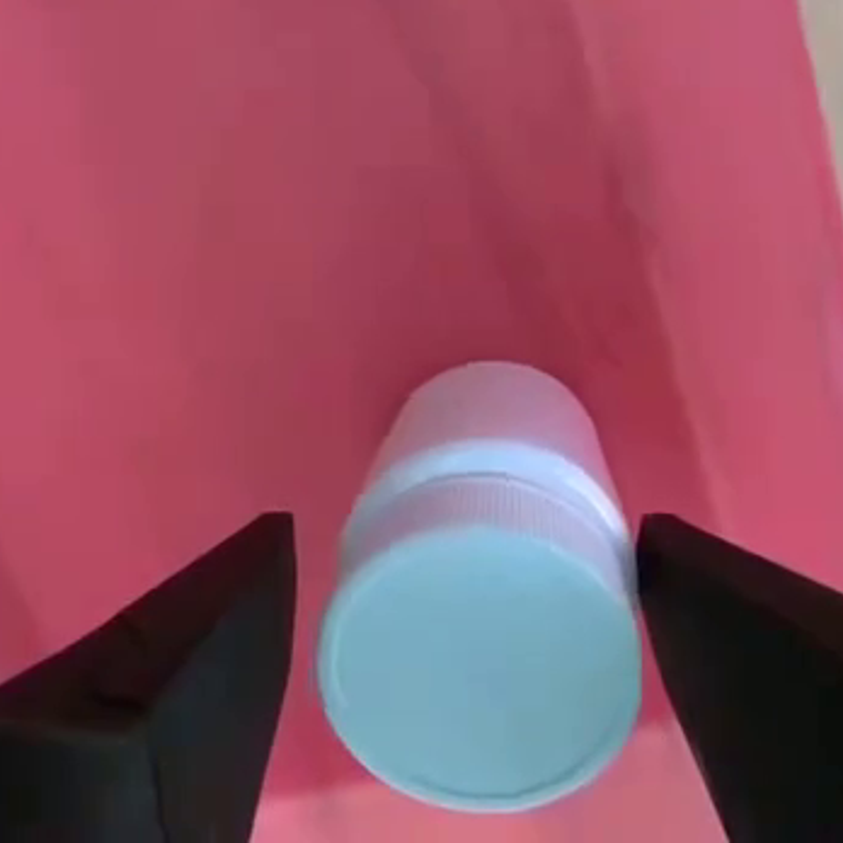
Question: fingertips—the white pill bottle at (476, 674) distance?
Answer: I estimate 2.4 centimetres.

